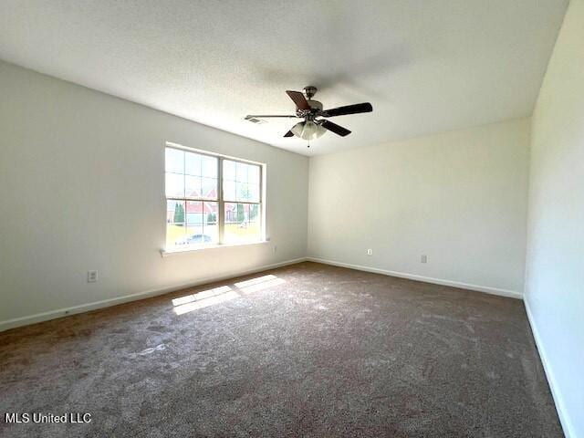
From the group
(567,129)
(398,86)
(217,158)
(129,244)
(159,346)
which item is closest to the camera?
(567,129)

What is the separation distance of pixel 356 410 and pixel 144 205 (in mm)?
3285

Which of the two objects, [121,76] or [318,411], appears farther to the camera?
[121,76]

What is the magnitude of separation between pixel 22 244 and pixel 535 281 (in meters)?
5.26

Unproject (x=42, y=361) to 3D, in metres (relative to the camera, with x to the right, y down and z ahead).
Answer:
(-1.95, 1.12, 1.95)

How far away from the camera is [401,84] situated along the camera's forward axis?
2617 millimetres

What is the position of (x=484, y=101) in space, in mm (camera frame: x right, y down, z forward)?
(2317, -1408, 2992)

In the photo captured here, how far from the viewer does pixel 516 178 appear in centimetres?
352

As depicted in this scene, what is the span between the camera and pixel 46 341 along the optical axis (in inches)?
87.8

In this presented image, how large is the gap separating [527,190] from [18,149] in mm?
6027

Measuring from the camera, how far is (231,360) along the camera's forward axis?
6.59ft

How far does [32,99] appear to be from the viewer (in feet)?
8.31

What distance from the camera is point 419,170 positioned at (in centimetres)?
438

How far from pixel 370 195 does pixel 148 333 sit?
4.23m

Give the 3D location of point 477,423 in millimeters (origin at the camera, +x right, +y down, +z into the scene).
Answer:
(1064, 1174, 1428)

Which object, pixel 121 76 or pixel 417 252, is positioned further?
pixel 417 252

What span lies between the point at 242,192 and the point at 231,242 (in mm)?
959

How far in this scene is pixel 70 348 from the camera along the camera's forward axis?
7.02ft

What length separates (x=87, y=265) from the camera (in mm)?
2900

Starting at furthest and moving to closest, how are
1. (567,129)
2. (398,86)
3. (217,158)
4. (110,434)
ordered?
1. (217,158)
2. (398,86)
3. (567,129)
4. (110,434)

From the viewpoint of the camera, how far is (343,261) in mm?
5422

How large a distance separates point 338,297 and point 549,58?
127 inches

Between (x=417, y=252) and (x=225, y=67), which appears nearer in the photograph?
(x=225, y=67)
